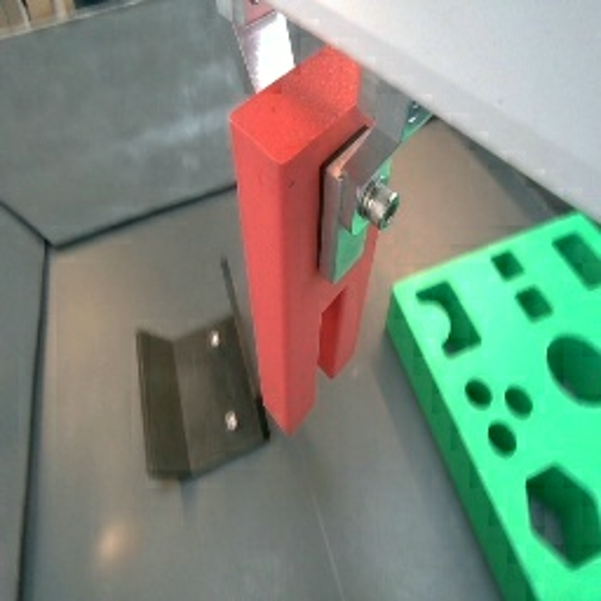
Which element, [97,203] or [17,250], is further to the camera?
[97,203]

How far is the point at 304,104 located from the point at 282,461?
0.910ft

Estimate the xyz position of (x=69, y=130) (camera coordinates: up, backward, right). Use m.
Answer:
(0.169, -0.479, -0.296)

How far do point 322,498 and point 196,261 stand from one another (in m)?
0.266

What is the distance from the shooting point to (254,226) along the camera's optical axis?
133 mm

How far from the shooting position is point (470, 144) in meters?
0.538

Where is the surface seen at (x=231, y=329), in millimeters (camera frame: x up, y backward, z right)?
(-24, -404, -69)

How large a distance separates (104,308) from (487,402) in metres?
0.417

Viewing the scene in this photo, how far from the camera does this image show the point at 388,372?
1.240 feet

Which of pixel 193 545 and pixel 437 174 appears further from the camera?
pixel 437 174

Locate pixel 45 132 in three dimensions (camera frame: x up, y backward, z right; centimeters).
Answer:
(16.5, -47.4, -32.4)

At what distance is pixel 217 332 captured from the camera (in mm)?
403

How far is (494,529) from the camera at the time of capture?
0.273 m

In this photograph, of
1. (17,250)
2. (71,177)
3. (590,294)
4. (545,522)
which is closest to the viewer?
(545,522)

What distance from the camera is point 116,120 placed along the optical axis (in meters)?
0.488

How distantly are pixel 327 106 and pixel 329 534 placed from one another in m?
0.278

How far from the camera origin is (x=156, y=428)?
33.1cm

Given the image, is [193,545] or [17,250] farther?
[17,250]

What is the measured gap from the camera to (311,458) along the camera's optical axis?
1.121 ft

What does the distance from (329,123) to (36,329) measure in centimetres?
44.0

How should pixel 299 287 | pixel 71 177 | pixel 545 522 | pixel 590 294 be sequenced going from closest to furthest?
pixel 299 287 < pixel 545 522 < pixel 590 294 < pixel 71 177

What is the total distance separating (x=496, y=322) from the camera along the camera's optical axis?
0.338m

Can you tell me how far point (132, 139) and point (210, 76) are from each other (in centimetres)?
12.5
